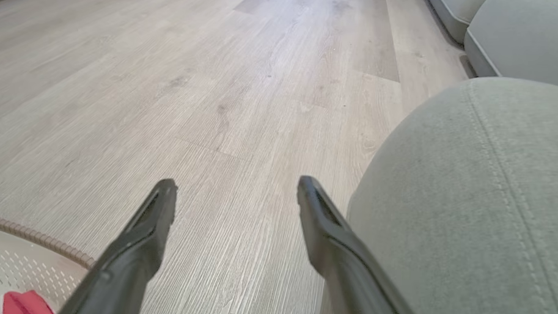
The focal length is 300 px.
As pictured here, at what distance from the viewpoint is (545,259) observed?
0.166 m

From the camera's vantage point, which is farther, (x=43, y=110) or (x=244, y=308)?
(x=43, y=110)

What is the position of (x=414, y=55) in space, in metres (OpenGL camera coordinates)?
(0.541, 0.408, -1.285)

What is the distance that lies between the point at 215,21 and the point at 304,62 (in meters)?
0.423

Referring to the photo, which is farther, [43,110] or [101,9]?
[101,9]

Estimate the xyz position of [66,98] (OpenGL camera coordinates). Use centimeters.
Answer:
(-51.4, 14.2, -66.8)

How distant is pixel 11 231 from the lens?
281mm

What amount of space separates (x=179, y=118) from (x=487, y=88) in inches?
23.08

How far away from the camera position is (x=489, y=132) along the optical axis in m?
0.254

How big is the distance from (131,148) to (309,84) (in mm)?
567

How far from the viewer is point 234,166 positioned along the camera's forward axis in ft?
2.069

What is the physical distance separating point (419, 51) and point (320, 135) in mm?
843

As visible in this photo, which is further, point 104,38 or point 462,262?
point 104,38

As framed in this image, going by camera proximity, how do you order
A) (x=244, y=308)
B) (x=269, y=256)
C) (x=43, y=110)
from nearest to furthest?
1. (x=244, y=308)
2. (x=269, y=256)
3. (x=43, y=110)

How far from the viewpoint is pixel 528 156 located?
0.733 ft

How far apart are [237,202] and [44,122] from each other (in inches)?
18.26

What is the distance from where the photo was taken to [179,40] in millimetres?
1005

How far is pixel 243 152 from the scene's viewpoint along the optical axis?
66.7cm

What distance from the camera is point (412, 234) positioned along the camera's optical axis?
24.7 cm

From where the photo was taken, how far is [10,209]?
0.448 metres

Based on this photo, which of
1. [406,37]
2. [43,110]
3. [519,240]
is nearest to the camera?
[519,240]

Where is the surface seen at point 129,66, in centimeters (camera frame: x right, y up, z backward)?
(-43.5, 26.4, -82.4)

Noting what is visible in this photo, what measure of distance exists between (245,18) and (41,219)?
110.5 centimetres
